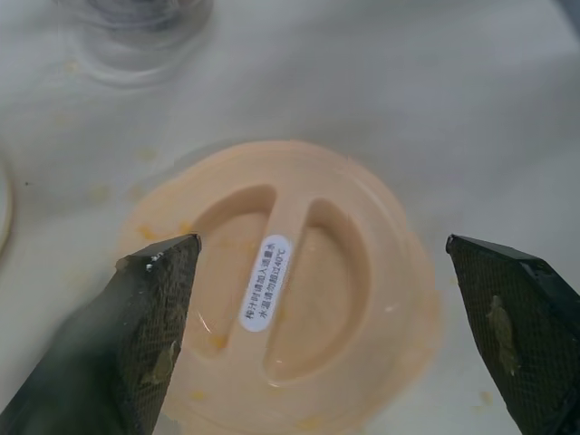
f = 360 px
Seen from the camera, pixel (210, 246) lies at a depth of 6.4 in.
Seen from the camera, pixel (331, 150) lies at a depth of 7.6 in.
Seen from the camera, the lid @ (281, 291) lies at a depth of 5.8 in.
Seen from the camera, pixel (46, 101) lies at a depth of 8.5 in.
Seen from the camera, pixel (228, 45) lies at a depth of 8.7 in.
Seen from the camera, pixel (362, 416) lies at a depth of 5.4 in.
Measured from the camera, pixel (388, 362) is 5.5 in away.
